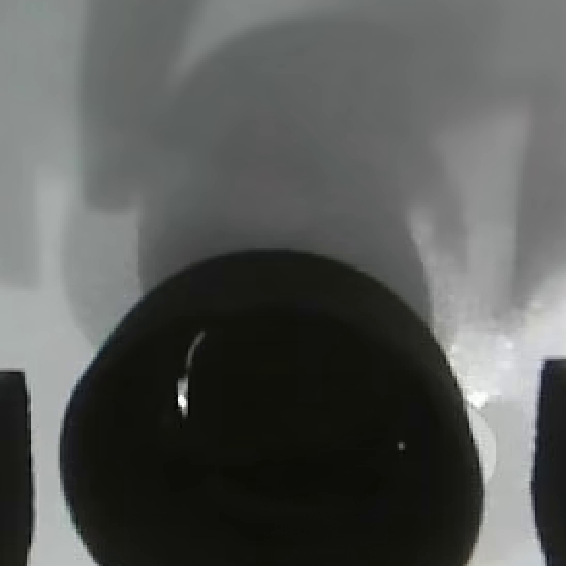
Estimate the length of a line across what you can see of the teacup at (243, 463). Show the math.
Actual span ≈ 5.4 cm
Edges: (69, 507), (466, 408)
Apparent span = √((466 - 69)² + (507 - 408)²) = 409 px
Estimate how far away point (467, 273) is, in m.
0.15
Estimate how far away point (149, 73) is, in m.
0.14
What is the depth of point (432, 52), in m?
0.14
